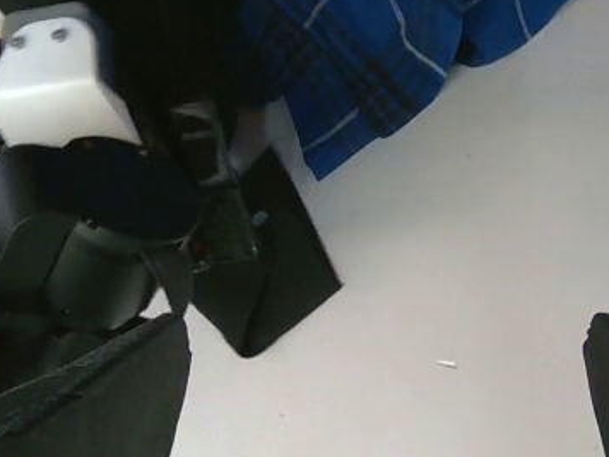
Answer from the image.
**Question:** What depth does the camera see the surface at [135, 242] at (inches)?
**Answer:** around 9.6 in

**Question:** Estimate the distance that separates the surface at [471, 298] and the surface at [461, 113]. Measure in inches.
**Answer:** around 4.2 in

**Question:** how far away is the surface at [461, 113] from the camera in this shot
Measure in inches.
**Answer:** around 14.7 in

**Question:** How far back from the lens is the surface at [484, 254] (inches)?
**Answer:** around 13.5 in

